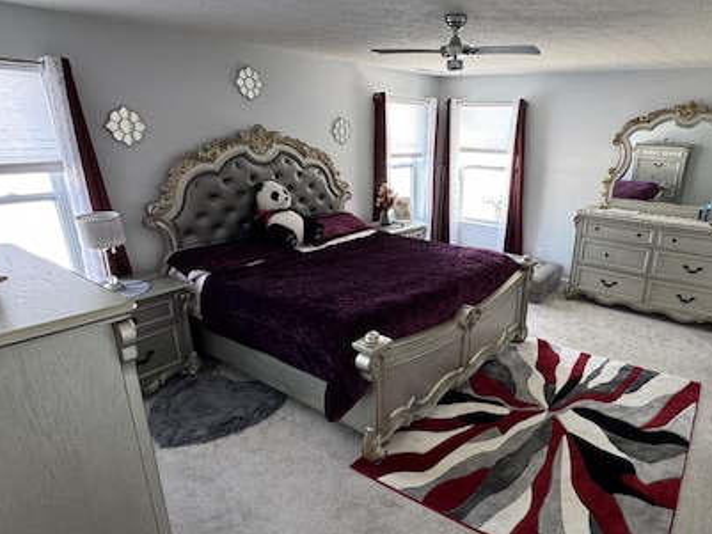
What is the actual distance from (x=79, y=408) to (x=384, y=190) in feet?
13.1

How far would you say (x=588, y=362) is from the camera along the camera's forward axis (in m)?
3.26

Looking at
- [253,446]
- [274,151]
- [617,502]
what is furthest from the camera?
[274,151]

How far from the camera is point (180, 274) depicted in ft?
11.7

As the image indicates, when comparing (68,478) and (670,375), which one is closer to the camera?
(68,478)

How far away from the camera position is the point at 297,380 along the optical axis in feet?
9.38

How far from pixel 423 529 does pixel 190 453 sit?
1365mm

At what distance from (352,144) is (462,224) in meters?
1.85

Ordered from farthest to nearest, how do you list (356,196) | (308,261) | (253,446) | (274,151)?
(356,196) > (274,151) > (308,261) > (253,446)

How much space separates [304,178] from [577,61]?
260 cm

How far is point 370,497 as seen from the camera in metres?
2.22

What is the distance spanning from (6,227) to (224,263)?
119 centimetres

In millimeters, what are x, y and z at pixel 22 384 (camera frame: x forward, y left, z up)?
(1246, 768, -286)

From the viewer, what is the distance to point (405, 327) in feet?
8.53

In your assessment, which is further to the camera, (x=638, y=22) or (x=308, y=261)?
(x=308, y=261)

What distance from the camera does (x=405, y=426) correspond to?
266cm

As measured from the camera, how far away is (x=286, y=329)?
9.02ft

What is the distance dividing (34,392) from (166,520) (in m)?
0.61

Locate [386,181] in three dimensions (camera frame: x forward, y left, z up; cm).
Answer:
(513, -39, 91)

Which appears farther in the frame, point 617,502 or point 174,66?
point 174,66

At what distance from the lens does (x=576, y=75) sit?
451 centimetres

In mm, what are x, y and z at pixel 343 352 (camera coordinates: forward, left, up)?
(2419, 39, -448)

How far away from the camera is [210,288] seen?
3.29 m
